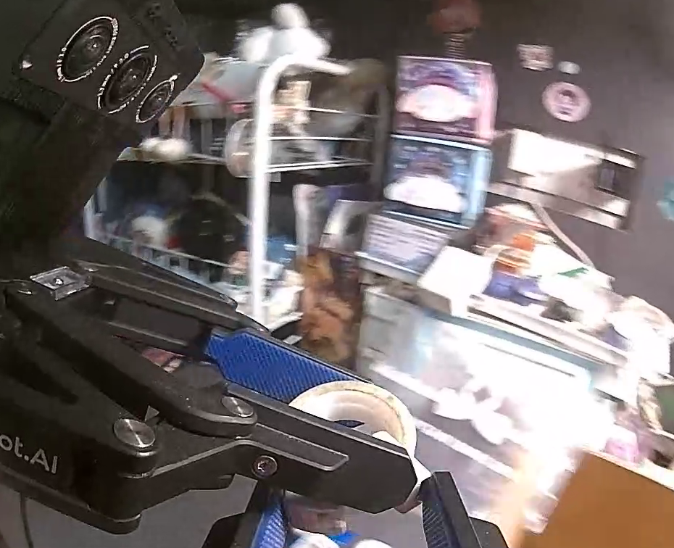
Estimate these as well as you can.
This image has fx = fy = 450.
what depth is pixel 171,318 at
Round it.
13 cm
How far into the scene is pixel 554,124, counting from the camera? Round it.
49 cm
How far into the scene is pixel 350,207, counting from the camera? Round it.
53 cm
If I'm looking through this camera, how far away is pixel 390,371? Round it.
42 cm
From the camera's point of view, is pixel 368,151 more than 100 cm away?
nope
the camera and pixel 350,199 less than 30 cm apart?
nope
